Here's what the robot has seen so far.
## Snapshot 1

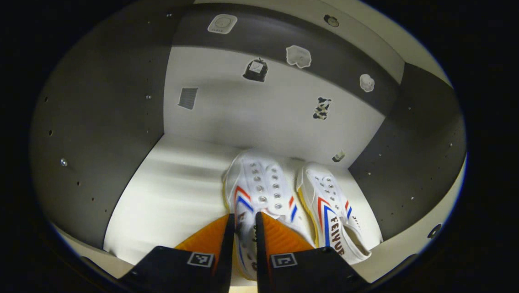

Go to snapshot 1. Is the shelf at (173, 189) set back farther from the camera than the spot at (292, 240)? Yes
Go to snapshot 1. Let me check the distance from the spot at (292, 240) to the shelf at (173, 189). 16.1 centimetres
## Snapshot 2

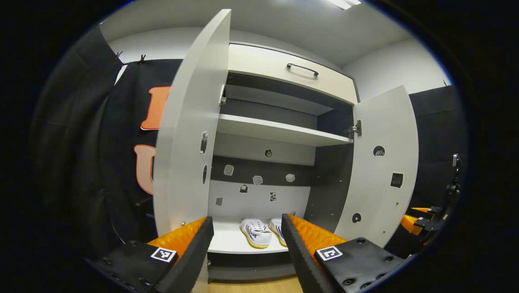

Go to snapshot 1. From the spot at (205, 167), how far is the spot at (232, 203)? 9.0 centimetres
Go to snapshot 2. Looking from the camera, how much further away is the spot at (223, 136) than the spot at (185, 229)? 50.8 centimetres
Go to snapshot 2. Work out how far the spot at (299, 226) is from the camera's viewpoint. 11.4 centimetres
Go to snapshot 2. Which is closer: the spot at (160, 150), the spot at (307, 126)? The spot at (160, 150)
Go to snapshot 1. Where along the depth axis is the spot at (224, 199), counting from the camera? 17.9 centimetres
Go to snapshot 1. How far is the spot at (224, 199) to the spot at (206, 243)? 10.9 centimetres
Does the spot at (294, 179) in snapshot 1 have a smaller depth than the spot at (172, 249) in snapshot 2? No
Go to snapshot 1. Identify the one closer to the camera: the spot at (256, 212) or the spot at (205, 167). The spot at (256, 212)
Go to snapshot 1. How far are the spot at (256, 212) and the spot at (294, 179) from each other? 14.3 centimetres
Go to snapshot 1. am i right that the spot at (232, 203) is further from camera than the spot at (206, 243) Yes
